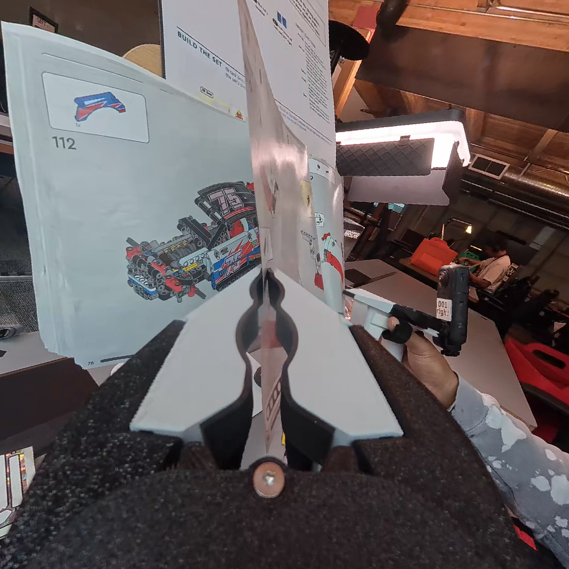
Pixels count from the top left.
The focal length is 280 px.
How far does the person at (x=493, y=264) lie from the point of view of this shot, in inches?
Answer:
That's 147.7 inches.
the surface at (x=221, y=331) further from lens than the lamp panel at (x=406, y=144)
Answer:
no
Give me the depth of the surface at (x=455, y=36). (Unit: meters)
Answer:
Somewhere near 3.392 meters.
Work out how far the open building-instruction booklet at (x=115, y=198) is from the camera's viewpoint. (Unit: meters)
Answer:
Somewhere near 0.189 meters.
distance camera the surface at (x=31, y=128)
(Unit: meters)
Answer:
Looks like 0.164 meters.
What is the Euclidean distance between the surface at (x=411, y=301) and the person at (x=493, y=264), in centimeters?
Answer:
322.8 centimeters or so.
